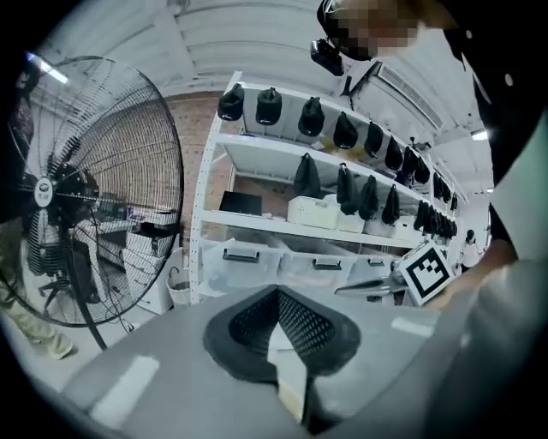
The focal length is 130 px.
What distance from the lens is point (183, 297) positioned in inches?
30.90

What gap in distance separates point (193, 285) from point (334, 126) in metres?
1.420

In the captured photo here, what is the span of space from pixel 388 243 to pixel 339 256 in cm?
47.5

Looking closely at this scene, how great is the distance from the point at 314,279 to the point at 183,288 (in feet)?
3.950

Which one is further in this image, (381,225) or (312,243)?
(312,243)

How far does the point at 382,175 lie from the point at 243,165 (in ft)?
3.383

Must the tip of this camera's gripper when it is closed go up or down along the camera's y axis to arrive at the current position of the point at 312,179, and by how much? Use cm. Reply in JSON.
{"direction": "up", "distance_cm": 26.0}

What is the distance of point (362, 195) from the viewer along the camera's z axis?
27.12 inches

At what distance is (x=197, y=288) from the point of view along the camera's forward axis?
61.5cm

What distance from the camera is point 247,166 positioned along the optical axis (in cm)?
103.2

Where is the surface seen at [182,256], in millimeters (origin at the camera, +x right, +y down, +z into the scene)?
(-991, 391, 1192)

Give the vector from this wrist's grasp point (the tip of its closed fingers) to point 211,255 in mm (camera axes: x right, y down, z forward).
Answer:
(-310, 113, 462)

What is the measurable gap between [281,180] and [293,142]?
43.1 cm

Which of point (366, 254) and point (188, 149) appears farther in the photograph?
point (188, 149)

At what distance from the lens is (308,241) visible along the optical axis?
1.192 meters

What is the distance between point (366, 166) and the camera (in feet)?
4.134

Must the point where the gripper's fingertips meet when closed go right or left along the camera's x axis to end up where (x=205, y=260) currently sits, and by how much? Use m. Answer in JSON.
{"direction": "left", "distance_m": 0.348}

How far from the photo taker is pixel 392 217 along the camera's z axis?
66.9 centimetres

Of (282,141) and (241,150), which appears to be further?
(282,141)

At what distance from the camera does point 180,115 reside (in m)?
1.121

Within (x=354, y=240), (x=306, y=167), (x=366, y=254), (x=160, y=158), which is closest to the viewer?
(x=306, y=167)

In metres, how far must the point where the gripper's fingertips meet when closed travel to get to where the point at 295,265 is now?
0.557

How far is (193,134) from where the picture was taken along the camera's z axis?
1.163 m

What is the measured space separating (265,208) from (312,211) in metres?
0.695

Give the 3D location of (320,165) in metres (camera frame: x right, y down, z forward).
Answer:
(0.272, -0.331, 0.713)

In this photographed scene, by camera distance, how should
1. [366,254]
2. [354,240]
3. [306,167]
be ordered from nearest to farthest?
[306,167] → [354,240] → [366,254]

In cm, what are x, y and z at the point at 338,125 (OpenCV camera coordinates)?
(37.4, -55.8, 61.4)
